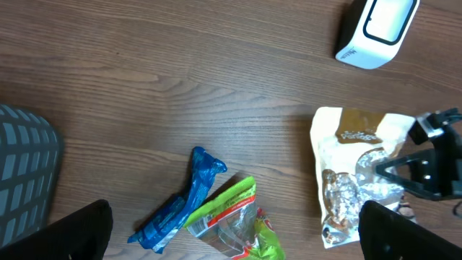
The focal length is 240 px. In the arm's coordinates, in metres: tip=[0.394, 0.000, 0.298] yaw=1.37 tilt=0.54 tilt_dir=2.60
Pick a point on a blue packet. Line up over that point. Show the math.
Blue packet: pixel (156, 233)
Spot straight below the gripper: (197, 160)
Error right in the picture ≈ -0.058 m
Error up in the picture ≈ -0.106 m
Picture right, in the arm's axes = (cos(yaw), sin(yaw)) = (cos(1.37), sin(1.37)) = (0.199, 0.980)
Picture up, in the arm's axes = (-sin(yaw), cos(yaw)) = (-0.980, 0.199)
Move = error right · picture right + error up · picture up = -0.058 · (0.199, 0.980) + (-0.106) · (-0.980, 0.199) = (0.092, -0.078) m
New position = tip + move = (0.394, 0.000) + (0.092, -0.078) = (0.486, -0.078) m
Distance to move = √(0.092² + (-0.078)²) = 0.121 m
Lined up before moving (within 0.02 m)? 0.121 ≥ 0.02, so no
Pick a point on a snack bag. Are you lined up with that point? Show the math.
Snack bag: pixel (228, 223)
Spot straight below the gripper: (197, 160)
Error right in the picture ≈ 0.046 m
Error up in the picture ≈ -0.091 m
Picture right, in the arm's axes = (cos(yaw), sin(yaw)) = (cos(1.37), sin(1.37)) = (0.199, 0.980)
Picture up, in the arm's axes = (-sin(yaw), cos(yaw)) = (-0.980, 0.199)
Move = error right · picture right + error up · picture up = 0.046 · (0.199, 0.980) + (-0.091) · (-0.980, 0.199) = (0.098, 0.027) m
New position = tip + move = (0.394, 0.000) + (0.098, 0.027) = (0.492, 0.027) m
Distance to move = √(0.098² + 0.027²) = 0.102 m
Lined up (within 0.02 m)? 0.102 ≥ 0.02, so no
